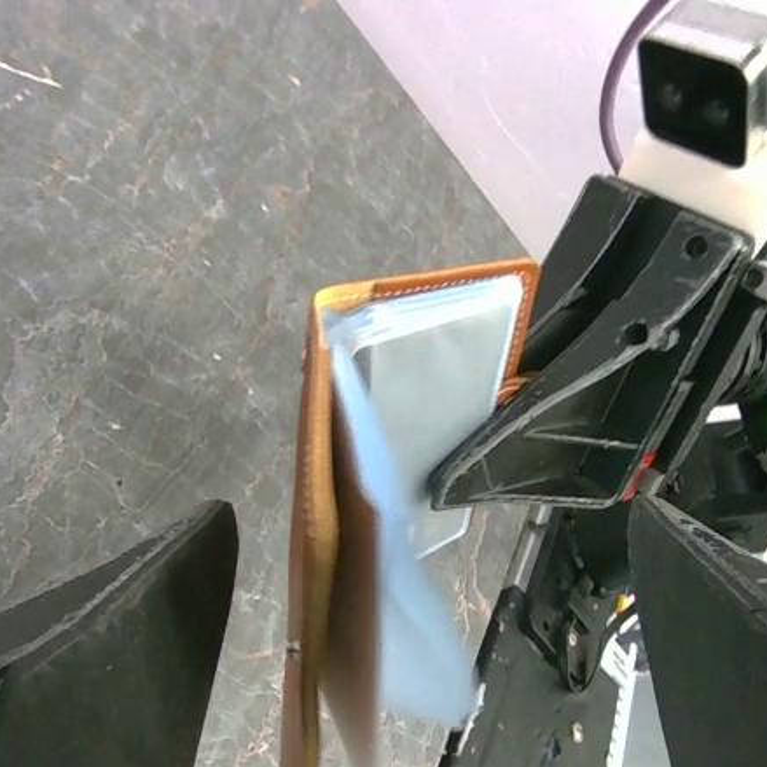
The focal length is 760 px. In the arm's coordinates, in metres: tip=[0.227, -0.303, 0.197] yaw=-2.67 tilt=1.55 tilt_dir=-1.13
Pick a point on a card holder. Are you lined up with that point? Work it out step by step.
Card holder: pixel (327, 598)
Where the gripper would land if it went straight down: (61, 720)
Gap right in the picture: about -0.015 m (measured in the arm's xy plane; from this camera angle, the point appears right of the landing spot)
Gap up in the picture: about -0.018 m (measured in the arm's xy plane; from this camera angle, the point appears above the landing spot)
Picture right, in the arm's axes = (cos(yaw), sin(yaw)) = (cos(-2.67), sin(-2.67)) = (-0.891, -0.454)
Picture up, in the arm's axes = (-sin(yaw), cos(yaw)) = (0.454, -0.891)
Move = gap right * picture right + gap up * picture up = -0.015 * (-0.891, -0.454) + (-0.018) * (0.454, -0.891) = (0.005, 0.023) m
Target = tip + move = (0.227, -0.303) + (0.005, 0.023) = (0.232, -0.280) m
Length of the move = sqrt(0.005^2 + 0.023^2) = 0.024 m
Lined up (within 0.02 m)? 0.024 >= 0.02, so no
